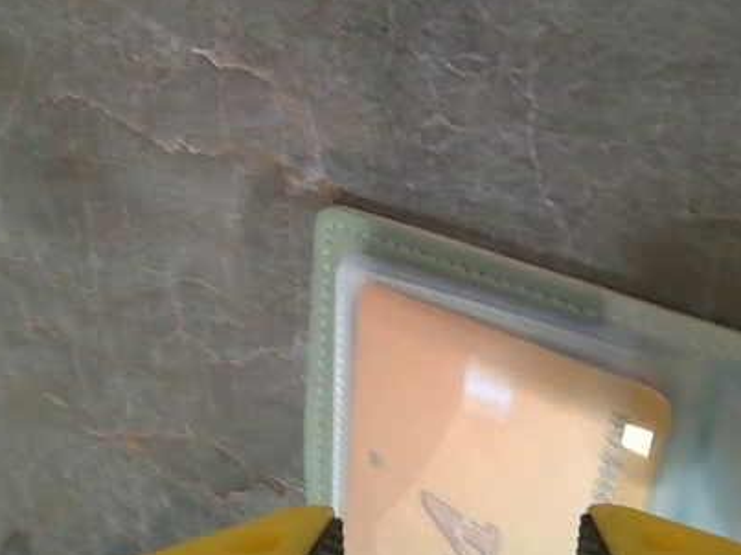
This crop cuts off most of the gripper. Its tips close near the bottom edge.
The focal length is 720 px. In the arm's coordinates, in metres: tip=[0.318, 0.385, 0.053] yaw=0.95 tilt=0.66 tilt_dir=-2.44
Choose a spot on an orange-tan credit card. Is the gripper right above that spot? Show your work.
Orange-tan credit card: pixel (467, 447)
Where the gripper would land: (544, 464)
Offset right in the picture ≈ -0.013 m
Offset up in the picture ≈ -0.002 m
Picture right, in the arm's axes = (cos(yaw), sin(yaw)) = (cos(0.95), sin(0.95)) = (0.582, 0.813)
Picture up, in the arm's axes = (-sin(yaw), cos(yaw)) = (-0.813, 0.582)
Move = offset right × picture right + offset up × picture up = -0.013 × (0.582, 0.813) + (-0.002) × (-0.813, 0.582) = (-0.006, -0.012) m
New position = tip + move = (0.318, 0.385) + (-0.006, -0.012) = (0.312, 0.373) m
Length of the move = √((-0.006)² + (-0.012)²) = 0.013 m
Lined up (within 0.02 m)? 0.013 < 0.02, so yes
